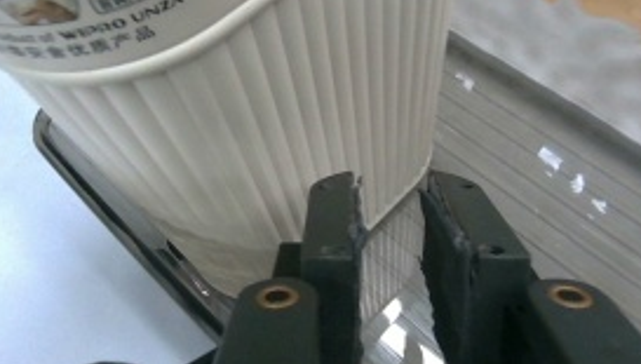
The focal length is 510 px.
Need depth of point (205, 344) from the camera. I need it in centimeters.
17.0 cm.
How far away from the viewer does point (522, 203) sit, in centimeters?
18.0 cm.
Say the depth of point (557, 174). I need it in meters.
0.183 m.
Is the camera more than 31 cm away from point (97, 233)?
No.
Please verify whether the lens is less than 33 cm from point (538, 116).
Yes.
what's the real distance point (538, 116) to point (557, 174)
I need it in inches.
1.0 in.
